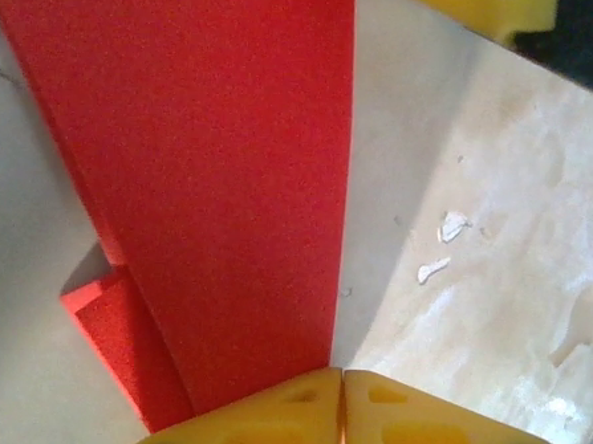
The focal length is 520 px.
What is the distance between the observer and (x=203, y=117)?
0.223 feet

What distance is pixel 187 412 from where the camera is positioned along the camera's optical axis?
0.260ft

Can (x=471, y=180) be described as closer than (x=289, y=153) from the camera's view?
No

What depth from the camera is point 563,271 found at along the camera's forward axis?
0.152 metres

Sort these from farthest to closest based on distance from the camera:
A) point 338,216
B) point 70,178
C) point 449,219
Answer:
1. point 449,219
2. point 338,216
3. point 70,178

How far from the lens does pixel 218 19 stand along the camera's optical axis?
2.56 inches

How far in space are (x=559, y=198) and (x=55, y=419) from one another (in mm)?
129

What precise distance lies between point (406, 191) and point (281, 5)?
0.042m

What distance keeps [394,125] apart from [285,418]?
0.051m

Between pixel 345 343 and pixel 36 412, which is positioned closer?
pixel 36 412

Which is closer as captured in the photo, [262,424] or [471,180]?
[262,424]

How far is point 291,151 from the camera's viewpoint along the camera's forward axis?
0.253ft

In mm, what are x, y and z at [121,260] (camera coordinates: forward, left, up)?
(66, 21, -5)

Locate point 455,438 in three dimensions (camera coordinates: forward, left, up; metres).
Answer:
(0.070, -0.022, -0.029)

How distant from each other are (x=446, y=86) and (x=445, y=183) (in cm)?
1.9

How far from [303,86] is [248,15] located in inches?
0.51

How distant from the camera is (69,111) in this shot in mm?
57

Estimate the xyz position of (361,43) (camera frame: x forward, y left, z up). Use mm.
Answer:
(81, -10, 28)

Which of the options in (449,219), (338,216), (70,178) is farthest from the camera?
(449,219)

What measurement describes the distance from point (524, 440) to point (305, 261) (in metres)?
0.040

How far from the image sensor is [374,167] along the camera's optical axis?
3.53 inches

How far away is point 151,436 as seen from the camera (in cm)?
7.0

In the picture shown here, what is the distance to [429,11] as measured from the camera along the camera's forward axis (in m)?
0.088
